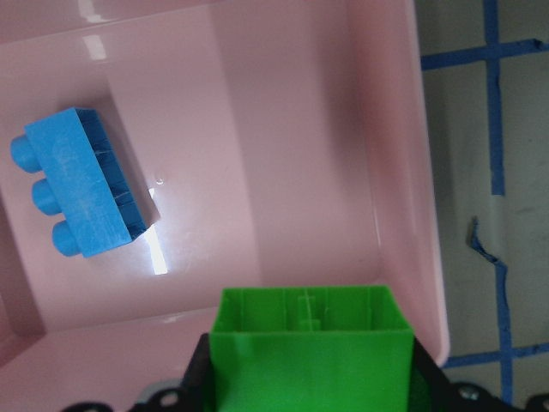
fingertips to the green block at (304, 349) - 4 cm
